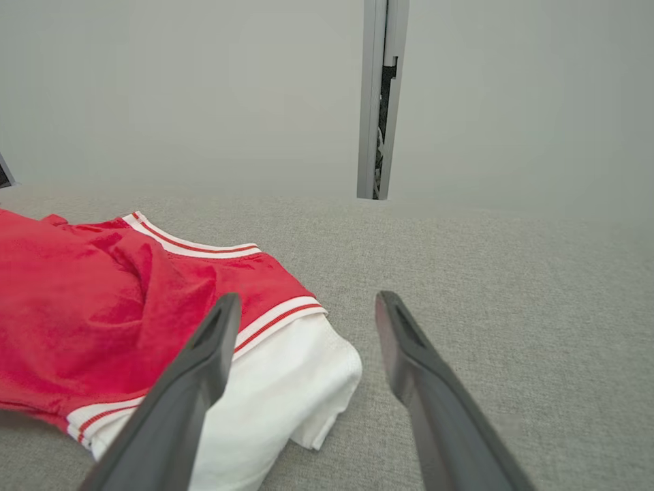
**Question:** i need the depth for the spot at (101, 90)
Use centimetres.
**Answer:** Roughly 70.6 cm.

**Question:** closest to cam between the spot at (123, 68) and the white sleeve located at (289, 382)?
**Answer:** The white sleeve located at (289, 382).

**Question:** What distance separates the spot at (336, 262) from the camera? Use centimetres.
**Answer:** Roughly 28.9 cm.

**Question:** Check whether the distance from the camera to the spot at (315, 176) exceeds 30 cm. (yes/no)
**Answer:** Yes.

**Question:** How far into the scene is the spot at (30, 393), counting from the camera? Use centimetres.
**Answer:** Roughly 16.5 cm.

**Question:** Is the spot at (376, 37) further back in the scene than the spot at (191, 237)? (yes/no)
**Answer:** Yes.

